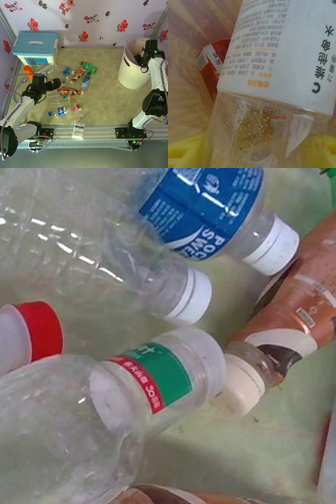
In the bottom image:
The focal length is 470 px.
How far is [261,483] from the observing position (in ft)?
0.889

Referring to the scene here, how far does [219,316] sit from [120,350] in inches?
2.85

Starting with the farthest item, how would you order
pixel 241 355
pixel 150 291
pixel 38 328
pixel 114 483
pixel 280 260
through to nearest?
pixel 280 260, pixel 241 355, pixel 150 291, pixel 38 328, pixel 114 483

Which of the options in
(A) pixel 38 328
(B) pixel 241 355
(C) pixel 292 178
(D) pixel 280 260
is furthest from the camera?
(C) pixel 292 178

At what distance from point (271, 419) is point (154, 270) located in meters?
0.122

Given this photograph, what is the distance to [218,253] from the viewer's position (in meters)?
0.254

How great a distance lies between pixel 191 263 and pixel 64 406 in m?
0.151

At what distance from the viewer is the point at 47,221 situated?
191 mm

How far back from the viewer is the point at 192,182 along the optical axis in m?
0.228

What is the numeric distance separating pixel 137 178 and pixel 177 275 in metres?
0.052

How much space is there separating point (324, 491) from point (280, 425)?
44 mm

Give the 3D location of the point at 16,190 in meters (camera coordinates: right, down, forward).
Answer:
(-0.061, -0.058, 0.182)

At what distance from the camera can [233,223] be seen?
24.1 cm

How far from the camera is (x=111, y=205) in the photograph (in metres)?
0.216

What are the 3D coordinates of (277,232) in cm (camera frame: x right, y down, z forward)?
(5.9, -5.7, 26.5)

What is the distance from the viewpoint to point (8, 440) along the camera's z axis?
14.5 cm

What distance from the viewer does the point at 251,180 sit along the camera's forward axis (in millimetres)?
239

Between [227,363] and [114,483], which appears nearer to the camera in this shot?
[114,483]

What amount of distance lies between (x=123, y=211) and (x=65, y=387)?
3.80 inches

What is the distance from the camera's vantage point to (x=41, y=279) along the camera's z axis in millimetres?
209

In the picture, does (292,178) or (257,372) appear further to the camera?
(292,178)

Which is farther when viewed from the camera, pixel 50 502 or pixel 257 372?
pixel 257 372

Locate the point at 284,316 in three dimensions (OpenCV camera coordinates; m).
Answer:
(0.063, -0.010, 0.262)
